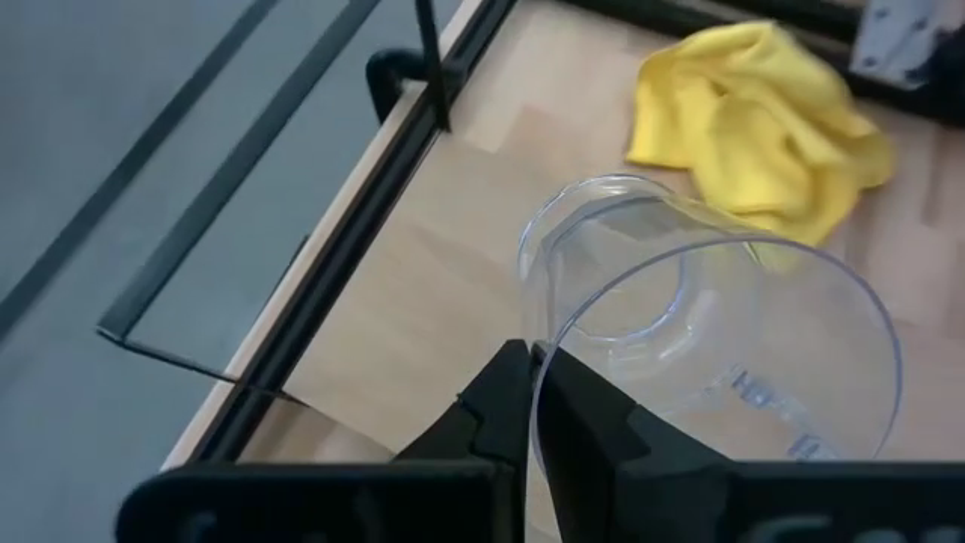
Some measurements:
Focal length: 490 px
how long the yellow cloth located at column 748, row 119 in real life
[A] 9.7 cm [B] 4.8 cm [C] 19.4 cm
C
